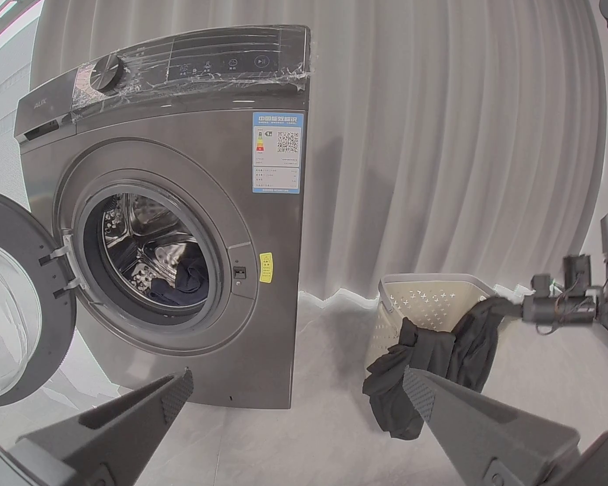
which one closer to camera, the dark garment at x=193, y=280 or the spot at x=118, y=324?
the spot at x=118, y=324
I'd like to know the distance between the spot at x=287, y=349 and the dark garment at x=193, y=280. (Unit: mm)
319 millimetres
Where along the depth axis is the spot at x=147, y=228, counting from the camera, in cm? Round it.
64 centimetres
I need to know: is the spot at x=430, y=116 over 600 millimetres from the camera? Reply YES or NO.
YES
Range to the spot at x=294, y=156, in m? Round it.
0.30 metres
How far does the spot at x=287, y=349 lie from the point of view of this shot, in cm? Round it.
44 centimetres
